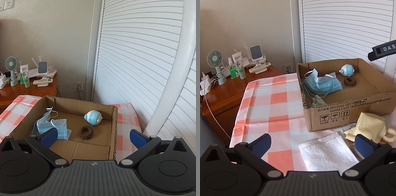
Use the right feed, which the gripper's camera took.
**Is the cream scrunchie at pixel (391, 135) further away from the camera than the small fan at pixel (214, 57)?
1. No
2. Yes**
1.

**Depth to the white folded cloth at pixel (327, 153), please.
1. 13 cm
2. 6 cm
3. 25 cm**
3.

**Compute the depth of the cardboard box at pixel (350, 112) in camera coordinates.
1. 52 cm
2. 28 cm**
2.

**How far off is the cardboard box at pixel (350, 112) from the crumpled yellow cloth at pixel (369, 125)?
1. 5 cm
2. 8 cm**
1.

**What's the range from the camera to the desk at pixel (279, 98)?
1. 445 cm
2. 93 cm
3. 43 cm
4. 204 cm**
3.

